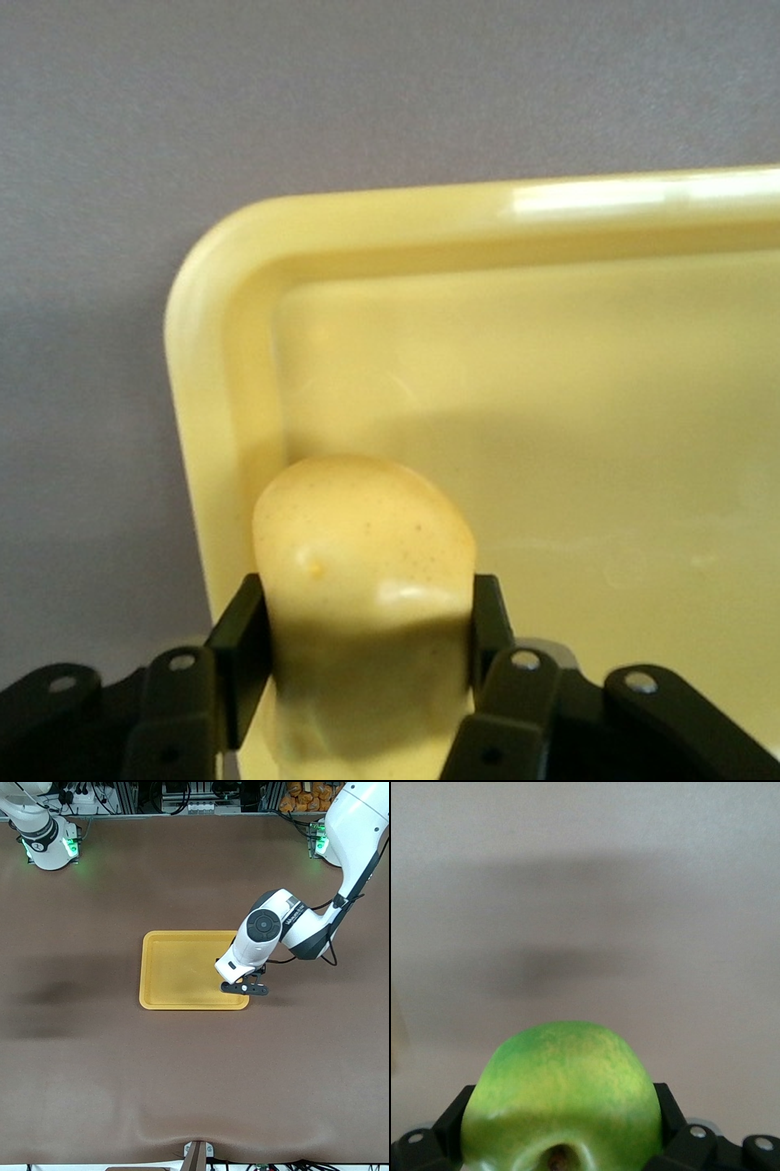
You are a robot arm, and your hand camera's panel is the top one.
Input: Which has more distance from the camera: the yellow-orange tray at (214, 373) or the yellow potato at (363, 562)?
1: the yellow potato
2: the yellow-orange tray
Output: 2: the yellow-orange tray
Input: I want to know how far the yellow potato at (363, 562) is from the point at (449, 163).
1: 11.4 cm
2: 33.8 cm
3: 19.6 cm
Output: 1: 11.4 cm
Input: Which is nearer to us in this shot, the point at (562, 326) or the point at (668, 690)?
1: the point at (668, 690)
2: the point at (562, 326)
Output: 1: the point at (668, 690)
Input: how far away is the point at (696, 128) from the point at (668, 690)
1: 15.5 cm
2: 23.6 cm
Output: 1: 15.5 cm
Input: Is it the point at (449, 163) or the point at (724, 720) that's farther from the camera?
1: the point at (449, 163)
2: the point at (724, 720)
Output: 1: the point at (449, 163)
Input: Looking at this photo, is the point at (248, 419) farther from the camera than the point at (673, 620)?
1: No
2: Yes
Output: 1: No
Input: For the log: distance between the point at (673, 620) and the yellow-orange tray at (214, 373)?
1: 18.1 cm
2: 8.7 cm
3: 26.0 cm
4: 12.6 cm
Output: 1: 18.1 cm
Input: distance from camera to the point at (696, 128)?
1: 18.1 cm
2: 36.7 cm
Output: 1: 18.1 cm
